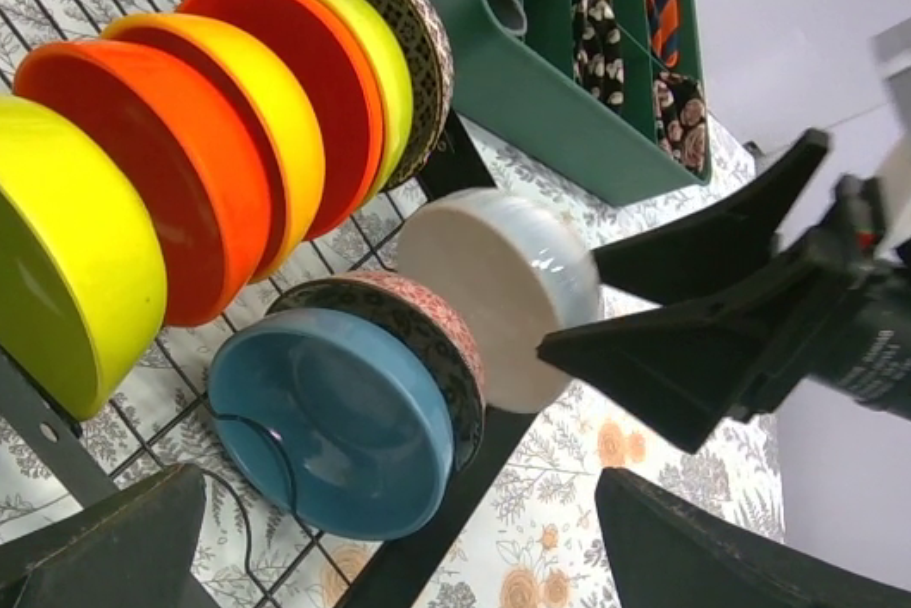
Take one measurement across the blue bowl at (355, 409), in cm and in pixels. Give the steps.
True span ≈ 11.1 cm
Edge pixels: (263, 319), (426, 521)
Span in the image = √((426 − 263)² + (521 − 319)²) = 260 px
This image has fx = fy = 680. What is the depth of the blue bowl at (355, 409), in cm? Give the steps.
Depth = focal length × true span ÷ span in the image = 680 × 11.1 ÷ 260 = 29.0 cm
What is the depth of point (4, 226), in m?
0.220
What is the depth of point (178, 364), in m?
0.327
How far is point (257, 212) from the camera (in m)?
0.249
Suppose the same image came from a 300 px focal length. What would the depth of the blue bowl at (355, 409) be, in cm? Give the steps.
Depth = focal length × true span ÷ span in the image = 300 × 11.1 ÷ 260 = 12.8 cm
